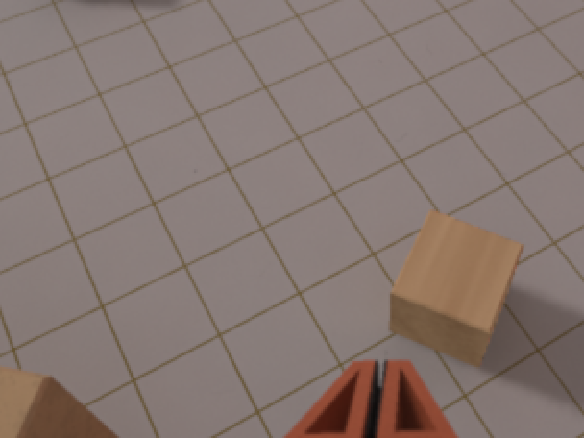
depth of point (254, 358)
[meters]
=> 0.206 meters.
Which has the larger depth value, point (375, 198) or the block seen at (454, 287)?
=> Point (375, 198).
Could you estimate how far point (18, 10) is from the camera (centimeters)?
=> 27.8 centimeters.
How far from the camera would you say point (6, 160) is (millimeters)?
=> 246 millimeters.
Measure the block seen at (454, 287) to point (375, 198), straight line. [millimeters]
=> 52 millimeters.
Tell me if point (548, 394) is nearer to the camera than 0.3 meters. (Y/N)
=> Y.
